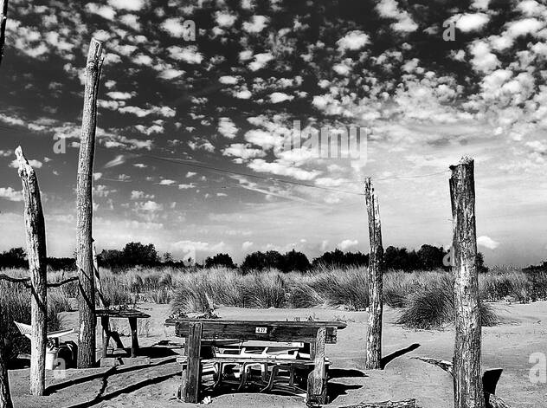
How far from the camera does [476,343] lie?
6773 mm

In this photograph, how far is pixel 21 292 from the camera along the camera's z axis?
18687 millimetres

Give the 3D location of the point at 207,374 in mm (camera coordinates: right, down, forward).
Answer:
(-1251, 3362, 10419)

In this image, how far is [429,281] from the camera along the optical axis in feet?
73.4

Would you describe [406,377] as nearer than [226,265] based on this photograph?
Yes

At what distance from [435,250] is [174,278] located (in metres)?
26.8

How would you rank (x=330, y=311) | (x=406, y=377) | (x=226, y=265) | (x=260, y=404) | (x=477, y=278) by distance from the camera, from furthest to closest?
(x=226, y=265)
(x=330, y=311)
(x=406, y=377)
(x=260, y=404)
(x=477, y=278)

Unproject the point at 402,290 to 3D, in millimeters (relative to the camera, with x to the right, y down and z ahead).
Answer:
(6000, 3960, 23107)

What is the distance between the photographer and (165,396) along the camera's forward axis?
894cm

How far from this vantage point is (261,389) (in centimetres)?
912

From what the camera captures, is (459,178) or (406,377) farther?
(406,377)

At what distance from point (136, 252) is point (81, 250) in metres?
47.0

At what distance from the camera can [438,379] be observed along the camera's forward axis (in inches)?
396

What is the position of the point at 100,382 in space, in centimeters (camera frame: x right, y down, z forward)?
(-311, 327, 989)

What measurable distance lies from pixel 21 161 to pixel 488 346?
11988 millimetres

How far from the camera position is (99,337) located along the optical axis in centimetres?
1226

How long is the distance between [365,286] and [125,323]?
395 inches

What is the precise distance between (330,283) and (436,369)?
13092 mm

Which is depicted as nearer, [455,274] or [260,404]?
[455,274]

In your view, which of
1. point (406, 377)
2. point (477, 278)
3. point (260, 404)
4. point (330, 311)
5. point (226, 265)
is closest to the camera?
point (477, 278)

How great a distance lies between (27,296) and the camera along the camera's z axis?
17.9 metres

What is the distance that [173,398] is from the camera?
345 inches

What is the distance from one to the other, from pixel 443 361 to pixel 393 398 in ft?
8.68
